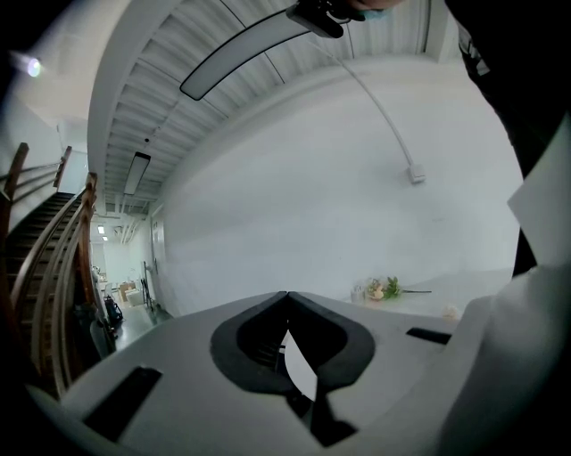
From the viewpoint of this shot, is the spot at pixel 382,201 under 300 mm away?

No.

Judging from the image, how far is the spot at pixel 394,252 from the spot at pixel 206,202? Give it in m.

approx 1.569 m

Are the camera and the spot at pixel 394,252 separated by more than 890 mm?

No.

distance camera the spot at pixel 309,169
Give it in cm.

About 79.5 cm.

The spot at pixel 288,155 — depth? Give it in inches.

33.9 in, roughly.

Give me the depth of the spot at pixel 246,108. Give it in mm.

The depth is 1091 mm.

